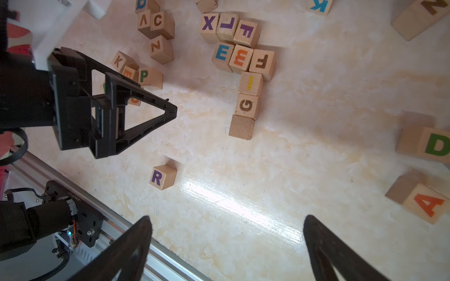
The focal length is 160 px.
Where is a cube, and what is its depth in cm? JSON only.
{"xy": [163, 173], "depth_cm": 26.4}
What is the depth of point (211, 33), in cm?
24.8
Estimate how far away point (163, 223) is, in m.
0.294
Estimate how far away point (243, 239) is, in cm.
24.7
